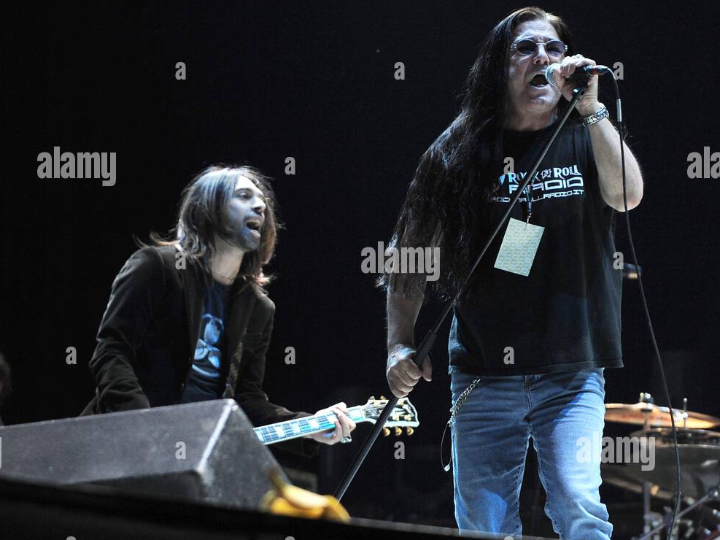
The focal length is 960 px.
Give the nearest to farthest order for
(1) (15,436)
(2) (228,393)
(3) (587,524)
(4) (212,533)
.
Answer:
(4) (212,533)
(1) (15,436)
(3) (587,524)
(2) (228,393)

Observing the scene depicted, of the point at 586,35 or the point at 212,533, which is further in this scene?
the point at 586,35

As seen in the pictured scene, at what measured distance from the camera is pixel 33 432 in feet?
3.79

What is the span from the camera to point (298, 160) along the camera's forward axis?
14.1 feet

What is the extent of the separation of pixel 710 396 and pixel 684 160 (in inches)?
41.7

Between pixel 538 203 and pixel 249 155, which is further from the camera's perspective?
pixel 249 155

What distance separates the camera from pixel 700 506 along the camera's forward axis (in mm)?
4026

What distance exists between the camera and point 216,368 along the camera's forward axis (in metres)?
3.30

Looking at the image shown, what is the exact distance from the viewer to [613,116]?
4172mm

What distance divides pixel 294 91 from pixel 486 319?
2320 mm

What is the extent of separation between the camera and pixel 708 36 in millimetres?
4284

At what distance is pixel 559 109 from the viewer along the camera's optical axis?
251 centimetres

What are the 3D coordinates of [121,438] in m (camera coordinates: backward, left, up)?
(-1.04, 0.26, -0.18)

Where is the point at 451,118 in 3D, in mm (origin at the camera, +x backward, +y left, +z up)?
(-4346, -411, 682)

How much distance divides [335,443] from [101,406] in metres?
1.16

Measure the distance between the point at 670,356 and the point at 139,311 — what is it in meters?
2.35

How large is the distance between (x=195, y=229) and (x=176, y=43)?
1112 millimetres

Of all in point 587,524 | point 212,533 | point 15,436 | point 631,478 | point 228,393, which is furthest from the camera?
point 631,478

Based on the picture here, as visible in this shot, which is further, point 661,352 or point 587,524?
point 661,352

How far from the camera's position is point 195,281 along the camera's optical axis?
133 inches

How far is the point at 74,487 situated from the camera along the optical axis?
0.73m

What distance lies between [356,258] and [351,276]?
0.08m

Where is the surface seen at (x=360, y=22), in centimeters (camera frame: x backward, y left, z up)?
(-432, 0, 110)
